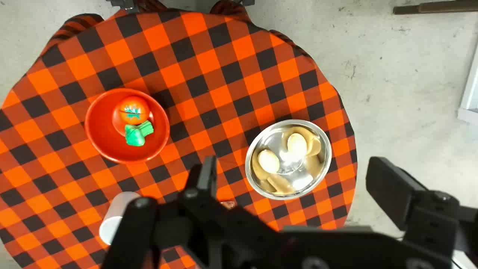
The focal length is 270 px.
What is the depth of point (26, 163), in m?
0.604
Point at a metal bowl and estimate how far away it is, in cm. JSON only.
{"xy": [304, 180], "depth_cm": 70.2}
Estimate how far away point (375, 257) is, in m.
0.085
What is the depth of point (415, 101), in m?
1.588
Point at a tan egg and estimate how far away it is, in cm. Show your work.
Pixel: (269, 163)
Edge pixels: (260, 151), (277, 171)
Apparent span = √((277 - 260)² + (171 - 151)²) = 26 px
True span ≈ 6.2 cm
Distance from the camera = focal length × true span / apparent span = 270 × 6.2 / 26 = 64.4 cm
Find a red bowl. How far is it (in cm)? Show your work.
Pixel: (108, 140)
Edge pixels: (98, 97), (156, 155)
Apparent span = √((156 - 98)² + (155 - 97)²) = 82 px
True span ≈ 16.1 cm
Distance from the camera = focal length × true span / apparent span = 270 × 16.1 / 82 = 53.0 cm
